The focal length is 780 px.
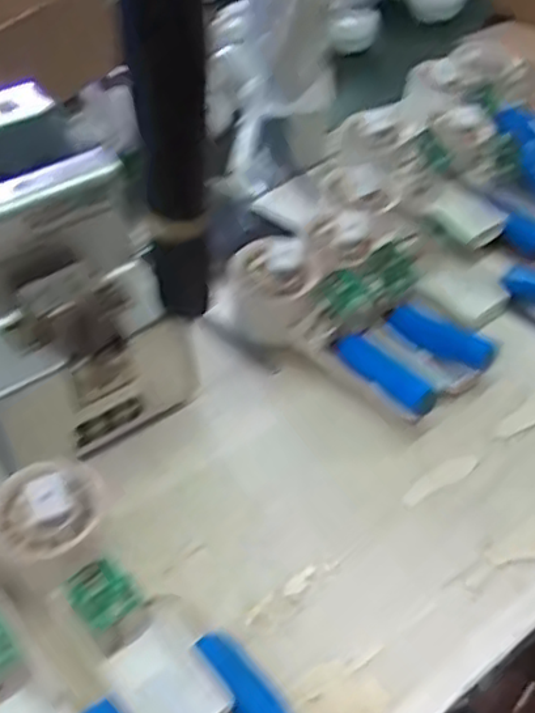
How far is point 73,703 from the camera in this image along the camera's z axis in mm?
347

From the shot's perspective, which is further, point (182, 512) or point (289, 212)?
point (289, 212)

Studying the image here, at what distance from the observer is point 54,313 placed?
1.361ft

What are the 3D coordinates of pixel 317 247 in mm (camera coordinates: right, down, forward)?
(34, -74, 546)

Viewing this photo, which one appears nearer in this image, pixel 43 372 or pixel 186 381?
pixel 43 372

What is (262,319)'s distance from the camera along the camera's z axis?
518 mm

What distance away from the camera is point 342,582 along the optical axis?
416mm

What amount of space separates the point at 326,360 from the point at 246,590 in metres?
0.163

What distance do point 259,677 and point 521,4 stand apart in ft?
2.846

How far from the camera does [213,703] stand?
0.337 m

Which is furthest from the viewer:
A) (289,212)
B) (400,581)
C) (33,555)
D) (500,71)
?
(500,71)

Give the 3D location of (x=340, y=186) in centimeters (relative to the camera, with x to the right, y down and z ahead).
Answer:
(5.4, -12.4, 58.1)

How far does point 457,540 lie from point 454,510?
17 millimetres

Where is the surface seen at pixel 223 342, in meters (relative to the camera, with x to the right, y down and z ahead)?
(-0.031, -0.009, 0.543)

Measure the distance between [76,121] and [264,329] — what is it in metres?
0.177

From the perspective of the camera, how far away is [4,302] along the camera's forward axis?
431 mm

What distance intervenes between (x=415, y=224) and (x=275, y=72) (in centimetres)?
16.7

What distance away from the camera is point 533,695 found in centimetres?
83.8

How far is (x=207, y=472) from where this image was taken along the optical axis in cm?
47.1

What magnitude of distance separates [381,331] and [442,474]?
0.369ft

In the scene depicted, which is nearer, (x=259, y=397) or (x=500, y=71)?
(x=259, y=397)

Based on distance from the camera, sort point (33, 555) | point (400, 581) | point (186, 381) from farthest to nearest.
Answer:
point (186, 381), point (400, 581), point (33, 555)

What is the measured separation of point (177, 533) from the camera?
434mm
